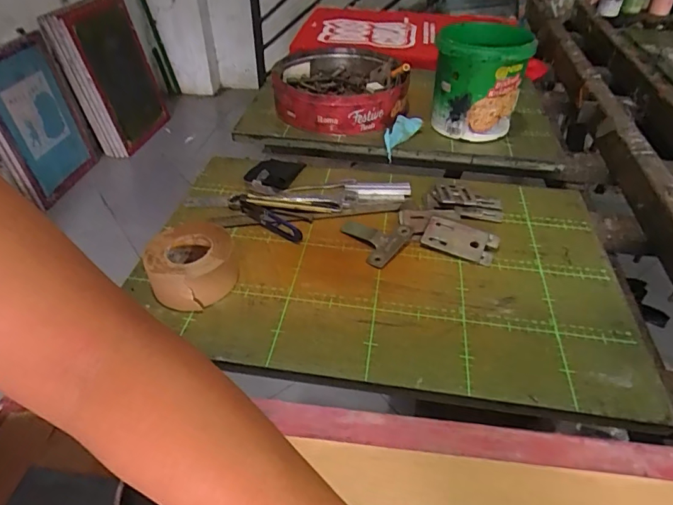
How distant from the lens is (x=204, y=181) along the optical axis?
73.3 centimetres

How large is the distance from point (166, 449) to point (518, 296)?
43.9 centimetres

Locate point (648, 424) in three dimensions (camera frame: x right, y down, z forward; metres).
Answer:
(0.292, 0.161, 0.434)

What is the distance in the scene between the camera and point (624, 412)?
0.442 m

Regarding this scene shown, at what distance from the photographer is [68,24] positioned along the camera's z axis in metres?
2.028

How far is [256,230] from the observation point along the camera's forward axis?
0.634m

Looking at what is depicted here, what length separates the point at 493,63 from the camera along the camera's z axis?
71.8cm

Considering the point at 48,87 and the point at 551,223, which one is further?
the point at 48,87

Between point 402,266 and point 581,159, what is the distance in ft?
1.498

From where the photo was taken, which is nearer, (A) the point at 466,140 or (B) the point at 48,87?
(A) the point at 466,140

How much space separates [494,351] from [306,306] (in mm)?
213

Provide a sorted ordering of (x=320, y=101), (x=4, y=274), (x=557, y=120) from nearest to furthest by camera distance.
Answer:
(x=4, y=274) → (x=320, y=101) → (x=557, y=120)

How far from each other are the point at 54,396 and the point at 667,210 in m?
0.714

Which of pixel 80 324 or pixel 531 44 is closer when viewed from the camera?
pixel 80 324

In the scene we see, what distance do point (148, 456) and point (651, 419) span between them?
1.450ft

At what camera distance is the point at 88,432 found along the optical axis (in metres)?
0.261

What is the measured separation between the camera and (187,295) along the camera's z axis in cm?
51.0

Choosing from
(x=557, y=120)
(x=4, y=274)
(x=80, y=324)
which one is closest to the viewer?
(x=4, y=274)

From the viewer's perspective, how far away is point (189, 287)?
0.506 metres

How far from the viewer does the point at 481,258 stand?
1.956 ft

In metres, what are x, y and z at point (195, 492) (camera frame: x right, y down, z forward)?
(-0.073, 0.124, 0.239)

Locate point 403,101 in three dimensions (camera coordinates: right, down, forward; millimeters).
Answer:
(125, -280, 857)

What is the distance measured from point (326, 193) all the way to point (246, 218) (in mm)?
125
